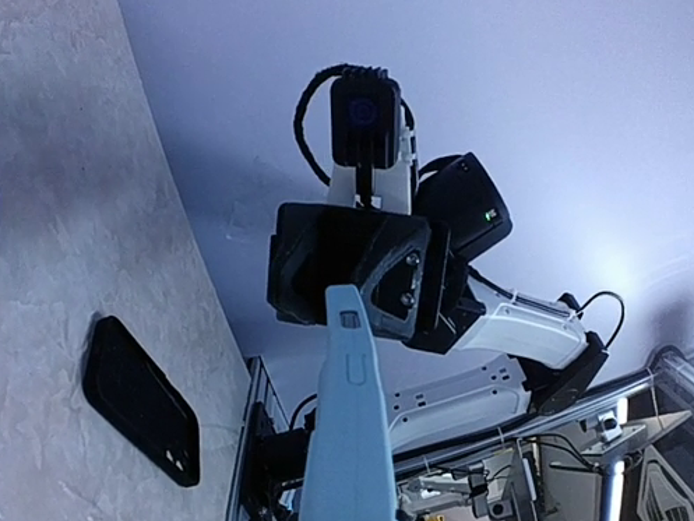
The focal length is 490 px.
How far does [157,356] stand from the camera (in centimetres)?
40.5

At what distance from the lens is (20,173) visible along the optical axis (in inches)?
10.56

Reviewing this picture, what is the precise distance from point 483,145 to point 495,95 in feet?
0.254

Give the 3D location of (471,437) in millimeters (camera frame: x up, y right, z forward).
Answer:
(-320, 227, 838)

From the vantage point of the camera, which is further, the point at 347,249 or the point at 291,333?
the point at 291,333

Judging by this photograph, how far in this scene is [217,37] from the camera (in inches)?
24.48

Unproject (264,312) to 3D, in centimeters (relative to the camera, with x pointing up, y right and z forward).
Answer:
(-7.8, -12.5, 74.1)

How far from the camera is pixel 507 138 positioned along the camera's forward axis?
695 mm

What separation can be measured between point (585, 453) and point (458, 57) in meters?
0.743

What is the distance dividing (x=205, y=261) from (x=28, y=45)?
1.451 feet

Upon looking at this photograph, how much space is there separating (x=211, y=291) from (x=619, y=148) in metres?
0.667

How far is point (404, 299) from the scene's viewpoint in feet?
0.834

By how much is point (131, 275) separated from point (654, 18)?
2.816 feet

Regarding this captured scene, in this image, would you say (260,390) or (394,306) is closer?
(394,306)

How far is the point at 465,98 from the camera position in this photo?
675 millimetres

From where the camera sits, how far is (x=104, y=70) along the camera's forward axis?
17.66 inches

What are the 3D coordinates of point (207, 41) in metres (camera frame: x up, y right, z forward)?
(0.306, -0.191, 0.621)

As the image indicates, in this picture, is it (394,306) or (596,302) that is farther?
(596,302)

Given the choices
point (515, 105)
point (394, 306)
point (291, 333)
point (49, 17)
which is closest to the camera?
point (394, 306)

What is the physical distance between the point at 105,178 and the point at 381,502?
419mm

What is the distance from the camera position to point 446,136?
68.8cm

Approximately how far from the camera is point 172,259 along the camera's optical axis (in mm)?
521

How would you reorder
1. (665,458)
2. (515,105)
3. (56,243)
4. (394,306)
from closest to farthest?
(394,306), (56,243), (515,105), (665,458)
